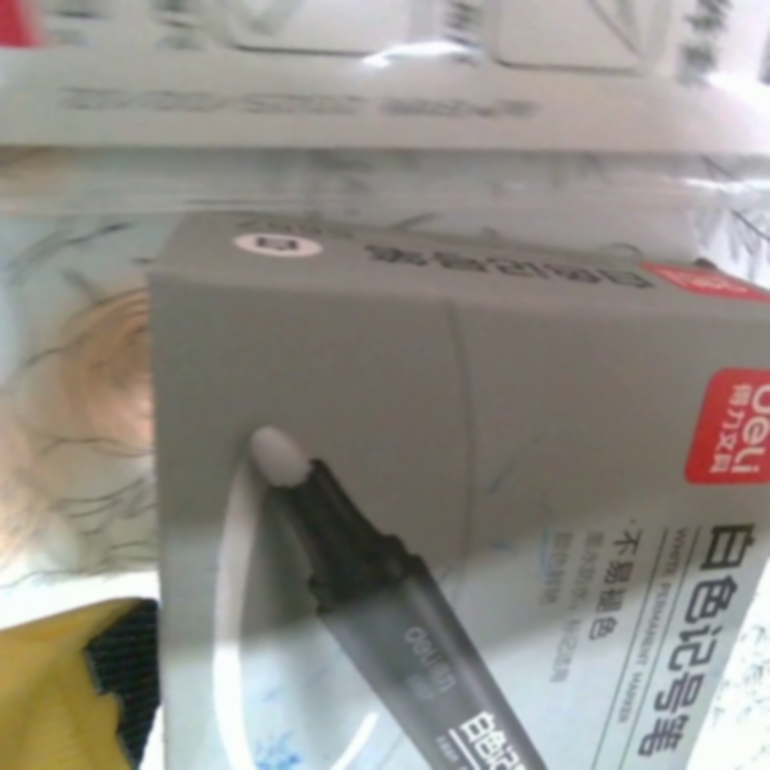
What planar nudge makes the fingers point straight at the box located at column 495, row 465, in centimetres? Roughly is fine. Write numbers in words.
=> Right zero centimetres, up three centimetres.
